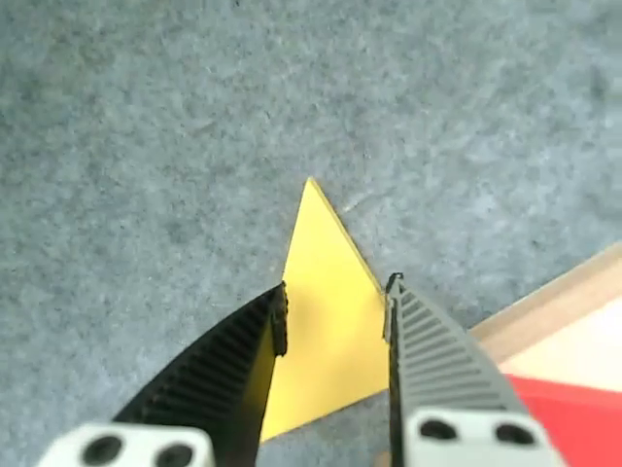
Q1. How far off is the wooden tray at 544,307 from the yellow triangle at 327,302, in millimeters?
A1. about 62 mm

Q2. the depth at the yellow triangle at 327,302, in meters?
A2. about 0.136 m

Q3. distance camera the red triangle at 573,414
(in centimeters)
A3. about 13.3 cm

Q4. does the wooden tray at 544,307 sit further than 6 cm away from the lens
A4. yes

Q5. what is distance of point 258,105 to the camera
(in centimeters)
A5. about 12.4 cm

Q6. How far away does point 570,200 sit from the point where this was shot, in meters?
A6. about 0.123 m

